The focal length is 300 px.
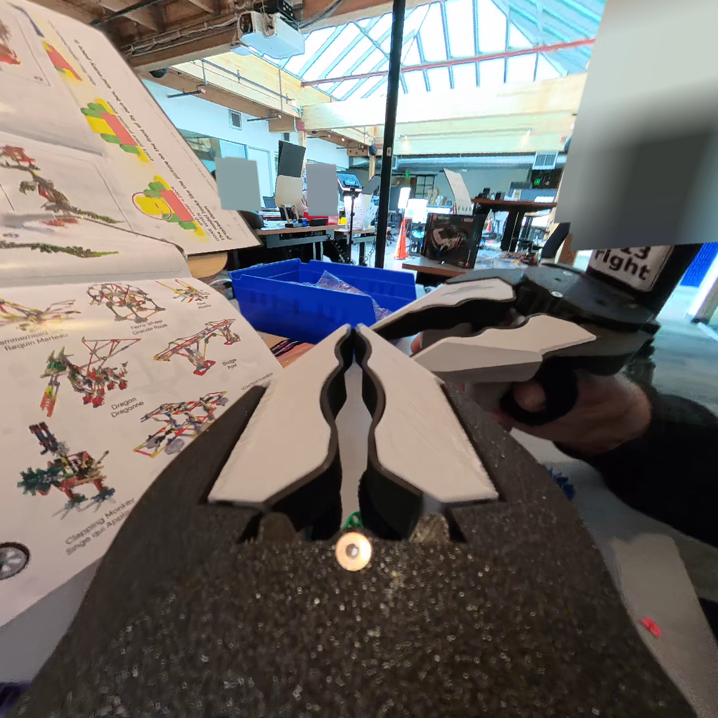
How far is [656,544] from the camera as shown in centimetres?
22.7

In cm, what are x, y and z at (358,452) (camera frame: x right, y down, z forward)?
(0.0, 9.2, 29.8)

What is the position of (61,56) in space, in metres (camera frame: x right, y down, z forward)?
(-0.269, -0.273, 0.272)

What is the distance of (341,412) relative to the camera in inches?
13.95

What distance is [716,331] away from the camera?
2887 mm

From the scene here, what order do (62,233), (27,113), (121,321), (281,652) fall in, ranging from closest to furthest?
(281,652)
(121,321)
(62,233)
(27,113)

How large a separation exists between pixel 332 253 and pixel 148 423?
3.516m

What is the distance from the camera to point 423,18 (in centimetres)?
494.9

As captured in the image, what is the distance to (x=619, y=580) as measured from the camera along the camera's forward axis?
20.3 centimetres

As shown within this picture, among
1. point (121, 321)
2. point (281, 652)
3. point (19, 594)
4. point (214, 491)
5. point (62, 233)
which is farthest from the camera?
point (62, 233)

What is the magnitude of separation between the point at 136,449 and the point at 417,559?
155mm

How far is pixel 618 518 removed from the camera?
246mm

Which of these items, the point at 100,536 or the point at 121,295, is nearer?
the point at 100,536

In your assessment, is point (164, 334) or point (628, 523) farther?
point (628, 523)

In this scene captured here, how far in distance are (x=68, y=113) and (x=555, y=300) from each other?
1.318 ft

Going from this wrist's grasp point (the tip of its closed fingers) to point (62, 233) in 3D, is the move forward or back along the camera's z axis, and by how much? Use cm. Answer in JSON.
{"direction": "forward", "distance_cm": 5.0}

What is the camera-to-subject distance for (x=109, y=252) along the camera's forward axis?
20.3 cm

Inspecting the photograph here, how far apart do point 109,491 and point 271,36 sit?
16.290 ft

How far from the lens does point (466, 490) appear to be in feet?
0.213

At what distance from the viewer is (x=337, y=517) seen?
23.1 centimetres

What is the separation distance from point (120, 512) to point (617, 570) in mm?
306

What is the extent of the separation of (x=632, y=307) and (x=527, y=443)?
197 millimetres

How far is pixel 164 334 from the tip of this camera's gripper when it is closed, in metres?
0.123

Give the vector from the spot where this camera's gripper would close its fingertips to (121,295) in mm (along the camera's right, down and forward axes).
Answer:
(-147, -24, 35)

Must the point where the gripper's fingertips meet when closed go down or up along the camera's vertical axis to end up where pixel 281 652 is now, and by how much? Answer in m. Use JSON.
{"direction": "down", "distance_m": 0.055}

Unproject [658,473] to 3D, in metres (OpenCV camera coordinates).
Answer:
(0.230, 0.088, 0.231)

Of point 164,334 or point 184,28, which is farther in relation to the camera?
point 184,28
